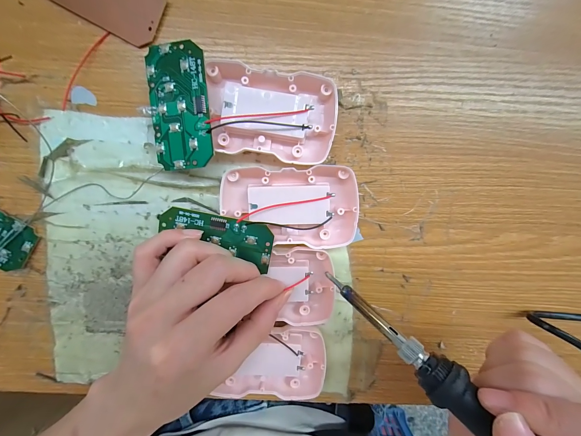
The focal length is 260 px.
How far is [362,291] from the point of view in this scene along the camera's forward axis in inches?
7.91

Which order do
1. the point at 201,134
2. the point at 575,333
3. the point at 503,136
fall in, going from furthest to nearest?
the point at 575,333 > the point at 503,136 > the point at 201,134

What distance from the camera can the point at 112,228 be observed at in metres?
0.191

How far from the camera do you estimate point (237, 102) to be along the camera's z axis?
0.164m

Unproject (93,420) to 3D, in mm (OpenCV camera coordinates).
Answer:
(-118, 122, 159)

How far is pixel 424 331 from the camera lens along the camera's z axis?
0.208 meters

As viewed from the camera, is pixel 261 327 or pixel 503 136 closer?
pixel 261 327

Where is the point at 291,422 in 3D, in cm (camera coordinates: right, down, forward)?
(0.1, 18.0, 23.2)

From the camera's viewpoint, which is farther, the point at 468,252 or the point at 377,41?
the point at 468,252

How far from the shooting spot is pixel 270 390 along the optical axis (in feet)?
0.633

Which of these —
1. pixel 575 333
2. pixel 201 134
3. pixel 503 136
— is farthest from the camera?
pixel 575 333

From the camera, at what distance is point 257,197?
0.171m

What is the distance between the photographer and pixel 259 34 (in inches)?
6.75

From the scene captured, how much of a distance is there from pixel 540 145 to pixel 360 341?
0.192 m

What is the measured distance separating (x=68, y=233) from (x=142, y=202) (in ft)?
0.191

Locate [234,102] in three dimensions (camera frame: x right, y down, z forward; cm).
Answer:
(-3.5, -7.2, 16.3)

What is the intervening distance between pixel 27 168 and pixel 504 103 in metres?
0.332

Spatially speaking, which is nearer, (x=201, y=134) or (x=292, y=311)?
(x=201, y=134)

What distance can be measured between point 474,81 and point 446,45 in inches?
1.20

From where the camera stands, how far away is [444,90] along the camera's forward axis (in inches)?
7.04

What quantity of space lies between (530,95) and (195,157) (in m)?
0.228

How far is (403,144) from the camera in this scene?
18.5 cm

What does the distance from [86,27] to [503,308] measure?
14.08 inches
